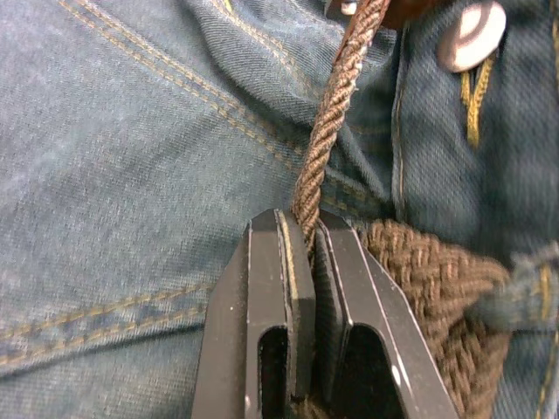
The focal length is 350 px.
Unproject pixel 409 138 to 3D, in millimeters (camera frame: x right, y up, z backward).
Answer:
(39, 20, -102)

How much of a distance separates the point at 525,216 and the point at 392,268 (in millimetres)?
33

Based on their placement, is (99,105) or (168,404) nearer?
(168,404)

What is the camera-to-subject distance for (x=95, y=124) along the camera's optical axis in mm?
126

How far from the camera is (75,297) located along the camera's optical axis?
95 millimetres

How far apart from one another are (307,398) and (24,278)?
0.09m

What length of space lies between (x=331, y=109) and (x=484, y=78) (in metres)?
0.04

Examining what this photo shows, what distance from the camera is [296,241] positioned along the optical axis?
7.3 centimetres

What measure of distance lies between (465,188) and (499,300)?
0.03 m

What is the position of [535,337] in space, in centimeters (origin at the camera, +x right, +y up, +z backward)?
(5.8, -2.9, -7.6)

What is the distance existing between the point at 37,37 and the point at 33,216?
0.09 metres

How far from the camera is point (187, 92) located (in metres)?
0.14

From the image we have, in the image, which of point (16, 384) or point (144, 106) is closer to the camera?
point (16, 384)

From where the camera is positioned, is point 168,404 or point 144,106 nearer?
point 168,404

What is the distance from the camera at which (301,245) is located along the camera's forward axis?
0.238 ft

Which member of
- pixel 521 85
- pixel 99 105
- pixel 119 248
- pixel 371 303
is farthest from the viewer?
pixel 99 105

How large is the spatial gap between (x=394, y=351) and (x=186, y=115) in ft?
0.36

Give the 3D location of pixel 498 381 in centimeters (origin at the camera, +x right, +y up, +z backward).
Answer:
(5.0, -4.0, -7.8)

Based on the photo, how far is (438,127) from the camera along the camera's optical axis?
9.6 cm

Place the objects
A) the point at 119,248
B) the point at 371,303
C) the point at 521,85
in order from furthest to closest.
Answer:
the point at 119,248 → the point at 521,85 → the point at 371,303

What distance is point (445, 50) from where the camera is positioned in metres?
0.09

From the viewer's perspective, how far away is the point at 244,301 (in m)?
0.06

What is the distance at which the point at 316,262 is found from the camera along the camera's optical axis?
74 mm
